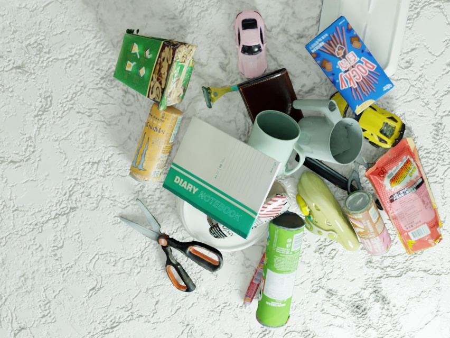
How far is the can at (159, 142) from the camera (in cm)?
89.8
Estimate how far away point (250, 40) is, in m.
0.86
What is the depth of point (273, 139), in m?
0.84
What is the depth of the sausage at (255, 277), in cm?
100.5
